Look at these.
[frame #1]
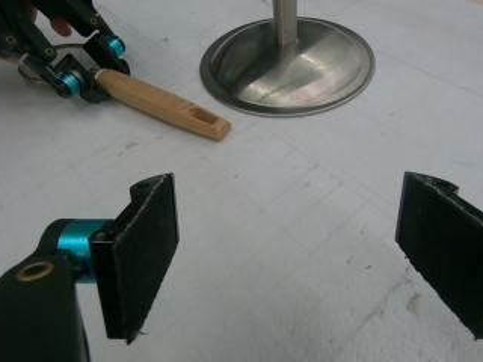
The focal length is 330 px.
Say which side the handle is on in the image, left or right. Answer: Left.
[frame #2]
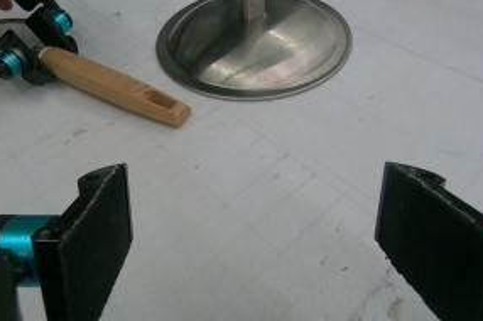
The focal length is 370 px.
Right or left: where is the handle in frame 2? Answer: Left.
